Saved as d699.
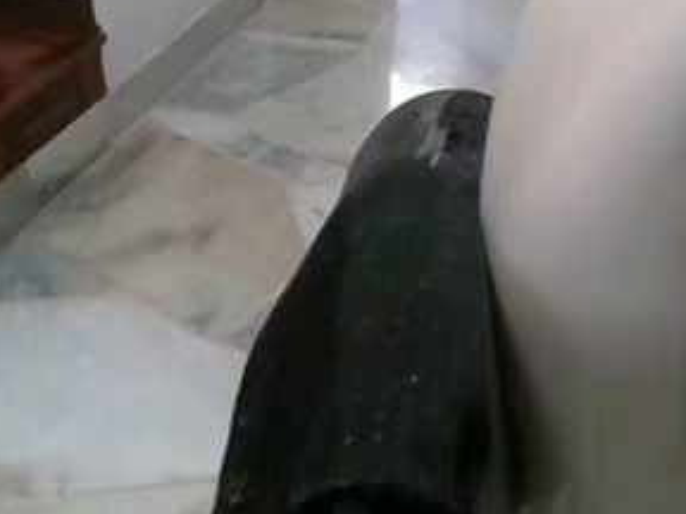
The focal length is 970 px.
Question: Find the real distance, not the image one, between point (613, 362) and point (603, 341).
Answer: 0.2cm

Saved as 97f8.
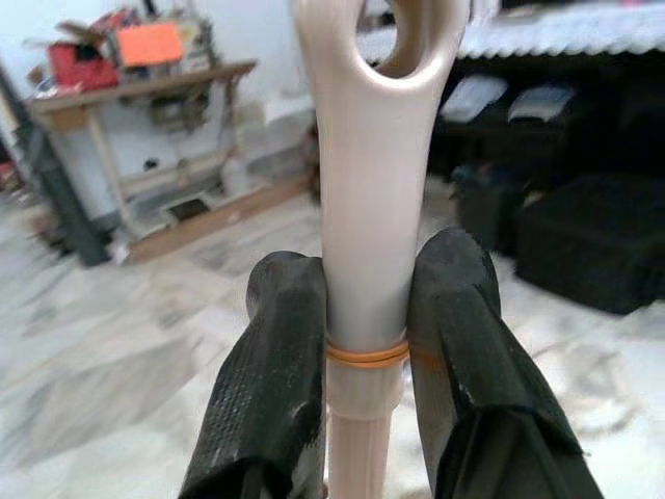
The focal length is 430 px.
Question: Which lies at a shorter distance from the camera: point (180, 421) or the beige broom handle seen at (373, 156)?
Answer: The beige broom handle seen at (373, 156)

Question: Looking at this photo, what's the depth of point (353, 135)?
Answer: 7.3cm

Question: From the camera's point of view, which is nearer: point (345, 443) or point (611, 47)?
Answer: Point (345, 443)

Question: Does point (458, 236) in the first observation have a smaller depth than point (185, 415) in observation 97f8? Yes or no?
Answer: Yes

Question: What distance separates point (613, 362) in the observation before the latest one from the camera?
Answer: 6.2cm

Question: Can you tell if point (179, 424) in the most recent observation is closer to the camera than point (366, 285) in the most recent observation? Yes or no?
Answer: No

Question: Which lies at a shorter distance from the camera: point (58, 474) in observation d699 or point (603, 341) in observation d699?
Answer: Point (603, 341) in observation d699

